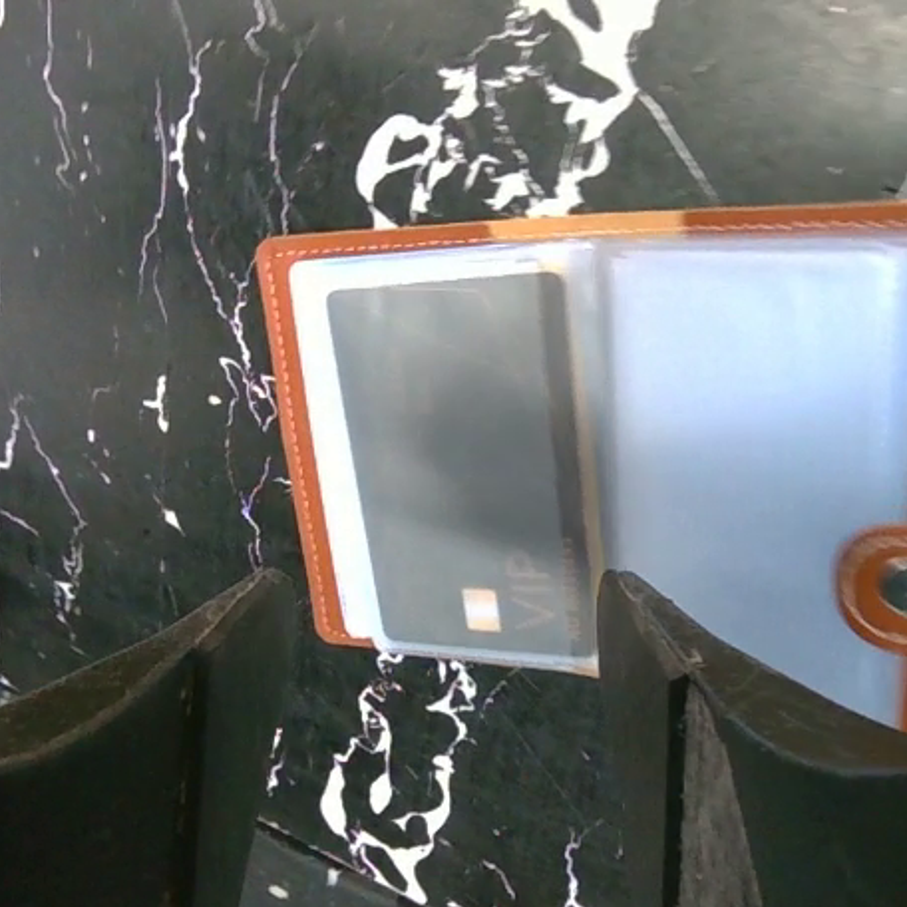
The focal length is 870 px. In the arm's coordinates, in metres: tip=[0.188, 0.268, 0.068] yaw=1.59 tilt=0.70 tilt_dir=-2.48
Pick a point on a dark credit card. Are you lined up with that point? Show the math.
Dark credit card: pixel (454, 458)
Spot straight below the gripper: (535, 507)
Error right in the image: about -0.018 m
Error up in the image: about 0.009 m
Image right, in the arm's axes = (cos(yaw), sin(yaw)) = (cos(1.59), sin(1.59)) = (-0.019, 1.000)
Image up, in the arm's axes = (-sin(yaw), cos(yaw)) = (-1.000, -0.019)
Move = error right * image right + error up * image up = -0.018 * (-0.019, 1.000) + 0.009 * (-1.000, -0.019) = (-0.009, -0.018) m
New position = tip + move = (0.188, 0.268) + (-0.009, -0.018) = (0.179, 0.250) m
Length of the move = sqrt((-0.009)^2 + (-0.018)^2) = 0.02012 m
Lined up (within 0.02 m)? 0.02012 >= 0.02, so no
